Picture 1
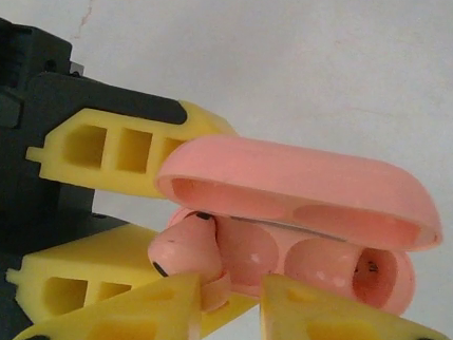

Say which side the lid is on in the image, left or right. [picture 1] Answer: Right.
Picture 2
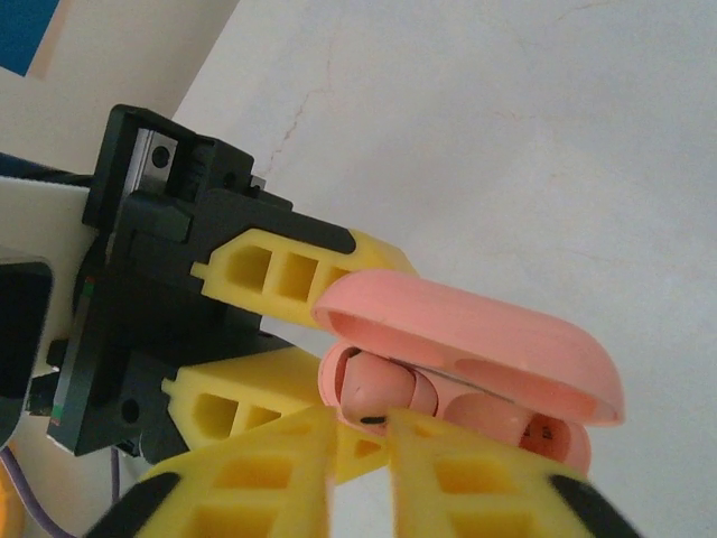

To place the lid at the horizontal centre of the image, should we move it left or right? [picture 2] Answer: Left.
